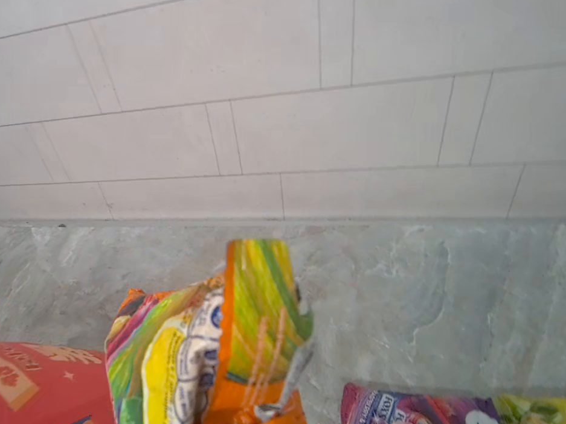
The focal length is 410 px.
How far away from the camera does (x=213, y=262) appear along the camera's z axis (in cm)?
62.6

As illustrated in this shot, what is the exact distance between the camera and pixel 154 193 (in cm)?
70.7

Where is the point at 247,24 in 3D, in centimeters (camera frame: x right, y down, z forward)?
(-5.0, -21.6, 52.5)

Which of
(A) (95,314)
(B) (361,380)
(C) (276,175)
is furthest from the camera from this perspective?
(C) (276,175)

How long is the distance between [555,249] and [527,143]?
12.7 centimetres

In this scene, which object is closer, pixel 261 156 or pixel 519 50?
pixel 519 50

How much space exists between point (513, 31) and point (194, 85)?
0.37 m

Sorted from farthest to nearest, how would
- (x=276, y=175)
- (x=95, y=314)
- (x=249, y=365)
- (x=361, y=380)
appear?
1. (x=276, y=175)
2. (x=95, y=314)
3. (x=361, y=380)
4. (x=249, y=365)

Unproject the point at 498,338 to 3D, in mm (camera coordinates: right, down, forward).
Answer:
(229, 134, 514)

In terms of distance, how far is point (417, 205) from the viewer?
0.67 m

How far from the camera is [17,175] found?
0.71m

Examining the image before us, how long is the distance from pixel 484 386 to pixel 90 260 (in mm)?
570

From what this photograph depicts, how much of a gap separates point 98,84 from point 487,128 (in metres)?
0.53

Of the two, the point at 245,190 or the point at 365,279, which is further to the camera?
the point at 245,190

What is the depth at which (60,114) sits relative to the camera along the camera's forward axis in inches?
24.36

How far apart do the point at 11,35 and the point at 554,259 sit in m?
0.78

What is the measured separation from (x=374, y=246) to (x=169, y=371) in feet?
1.83

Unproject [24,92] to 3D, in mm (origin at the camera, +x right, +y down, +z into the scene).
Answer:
(-421, -185, 596)

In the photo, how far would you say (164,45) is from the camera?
54.3 centimetres

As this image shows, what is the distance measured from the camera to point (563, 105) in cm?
56.4

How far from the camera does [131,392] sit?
9.0cm

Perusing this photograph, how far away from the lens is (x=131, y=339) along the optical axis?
4.03 inches

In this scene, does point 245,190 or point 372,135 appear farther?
point 245,190
